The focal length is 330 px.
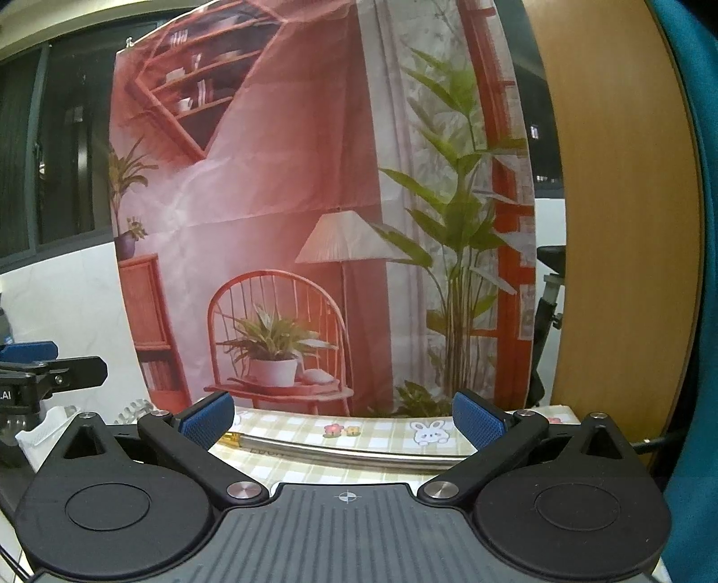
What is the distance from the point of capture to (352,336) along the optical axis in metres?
0.89

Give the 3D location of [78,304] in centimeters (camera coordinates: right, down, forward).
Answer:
(-122.0, -4.3, 118.1)

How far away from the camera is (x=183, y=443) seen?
0.07 m

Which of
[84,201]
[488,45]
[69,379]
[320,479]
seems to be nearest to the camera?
[69,379]

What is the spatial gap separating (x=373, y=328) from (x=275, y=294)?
272 millimetres

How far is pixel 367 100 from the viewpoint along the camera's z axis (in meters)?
0.71

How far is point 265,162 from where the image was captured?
2.580ft

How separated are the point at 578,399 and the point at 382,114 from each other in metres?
0.81

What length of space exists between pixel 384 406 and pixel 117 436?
90.8cm

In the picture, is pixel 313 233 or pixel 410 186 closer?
pixel 410 186

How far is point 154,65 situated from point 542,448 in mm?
1263

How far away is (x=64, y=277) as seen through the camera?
3.685 ft

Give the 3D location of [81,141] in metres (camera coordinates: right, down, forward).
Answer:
(-1.643, -1.075, 1.394)

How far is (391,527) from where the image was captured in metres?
0.05

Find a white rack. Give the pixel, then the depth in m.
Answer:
(130, 410), 0.789 m

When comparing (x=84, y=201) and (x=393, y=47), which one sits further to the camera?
(x=84, y=201)

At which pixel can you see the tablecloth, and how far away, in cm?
(381, 430), 68.0 cm

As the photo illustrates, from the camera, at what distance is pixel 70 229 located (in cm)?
141.3

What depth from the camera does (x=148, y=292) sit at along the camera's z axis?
934mm
